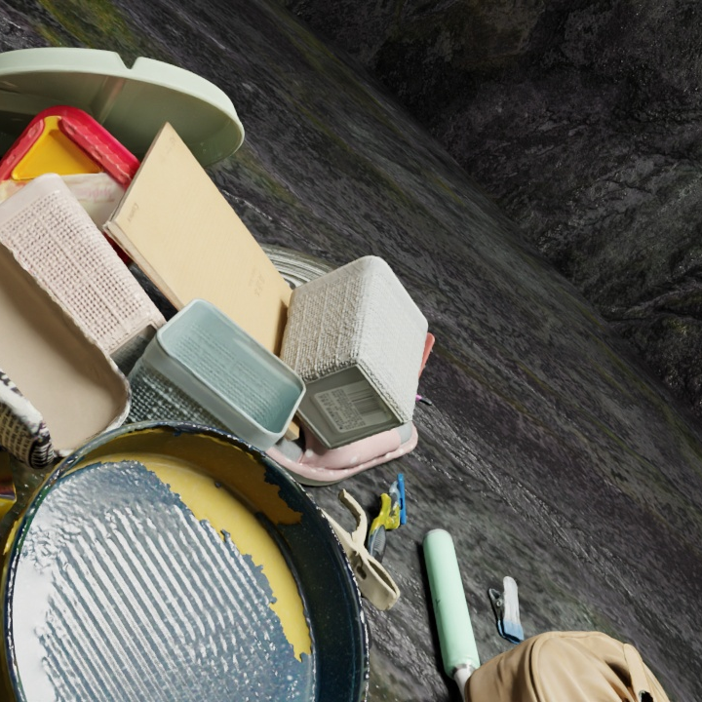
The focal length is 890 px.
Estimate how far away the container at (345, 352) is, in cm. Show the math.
Edges: (359, 257), (359, 440)
True size: about 14.1 cm
Apparent size = 440 - 257 = 183 px
Depth = focal length * true size / apparent size = 890 * 14.1 / 183 = 68.6 cm
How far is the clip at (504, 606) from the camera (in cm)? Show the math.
Edges: (504, 576), (514, 644)
True size: about 5.8 cm
Apparent size = sqrt((514 - 504)^2 + (644 - 576)^2) = 69 px
Depth = focal length * true size / apparent size = 890 * 5.8 / 69 = 74.8 cm
